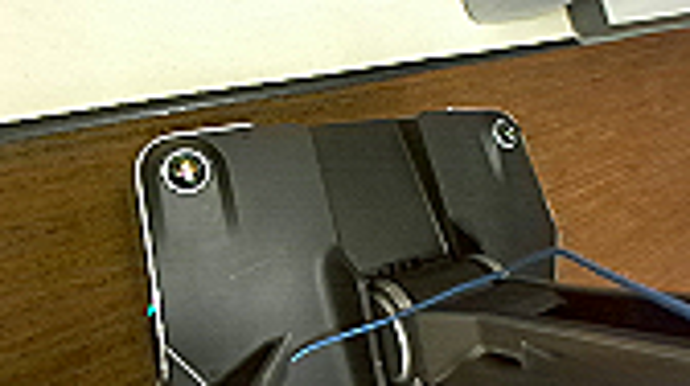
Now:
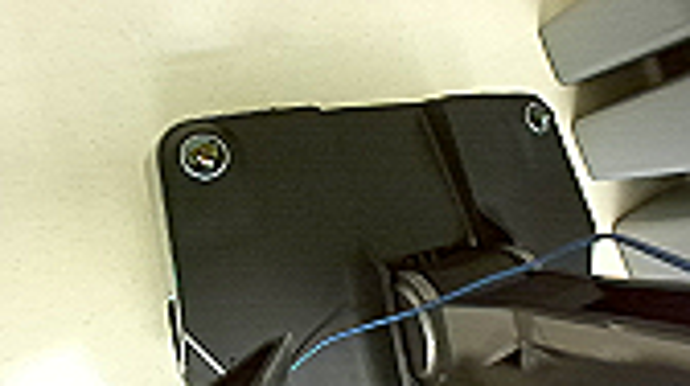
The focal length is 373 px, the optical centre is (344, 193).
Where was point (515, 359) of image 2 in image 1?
[482, 363]
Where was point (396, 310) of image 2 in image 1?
[372, 318]
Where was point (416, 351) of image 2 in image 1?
[392, 357]
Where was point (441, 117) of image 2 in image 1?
[416, 133]
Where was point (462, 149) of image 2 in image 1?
[434, 164]
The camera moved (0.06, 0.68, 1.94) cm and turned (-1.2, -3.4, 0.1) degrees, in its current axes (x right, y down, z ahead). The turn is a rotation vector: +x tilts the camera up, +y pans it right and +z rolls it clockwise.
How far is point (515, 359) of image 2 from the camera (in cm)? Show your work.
Match in image 1: (482, 363)
Lens distortion: small
Corrected for the turn = (482, 363) rotated by (1.2, 3.4, -0.1) degrees = (507, 357)
Shift in x = 507 - 515 = -8 px, too small to triangulate
Depth ≈ 31.9 cm
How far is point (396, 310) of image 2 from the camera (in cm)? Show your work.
Match in image 1: (372, 318)
Lens distortion: small
Corrected for the turn = (372, 318) rotated by (1.2, 3.4, -0.1) degrees = (394, 310)
Shift in x = 394 - 396 = -2 px, too small to triangulate
Depth ≈ 41.6 cm
